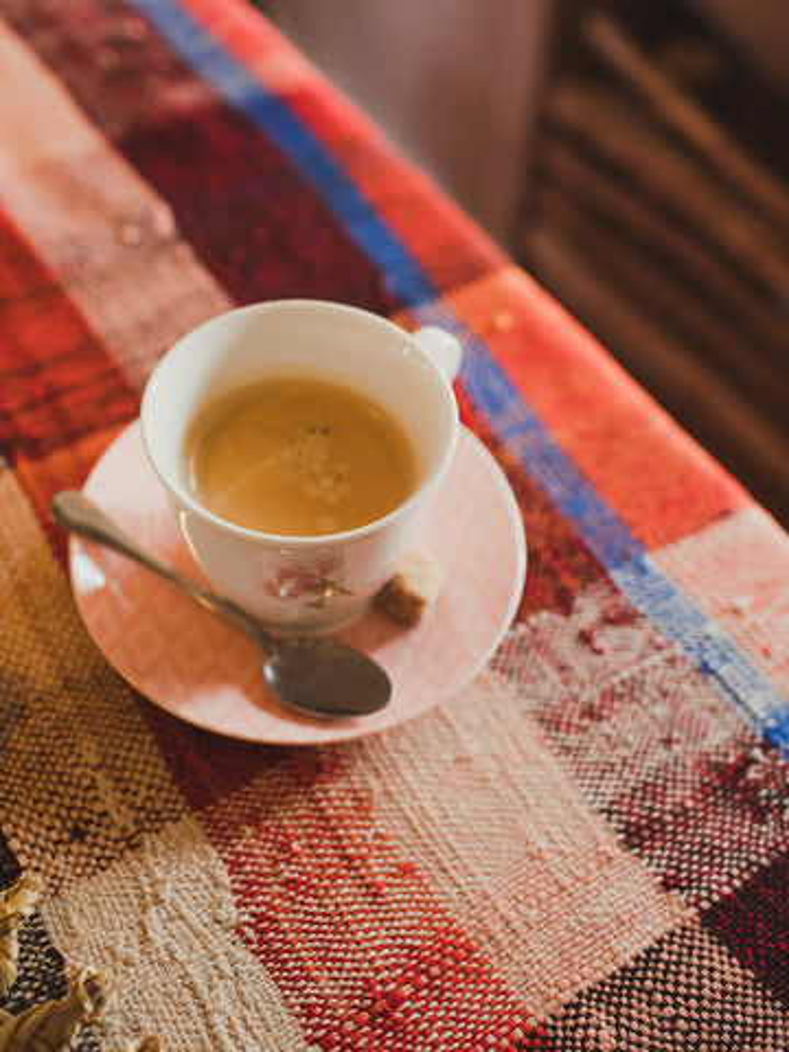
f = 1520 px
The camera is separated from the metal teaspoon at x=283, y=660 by 46.2 centimetres.
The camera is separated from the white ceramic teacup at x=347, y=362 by 49.1 centimetres.
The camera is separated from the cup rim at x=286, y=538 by 43.1 centimetres.
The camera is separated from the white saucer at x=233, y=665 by 46.7 centimetres.
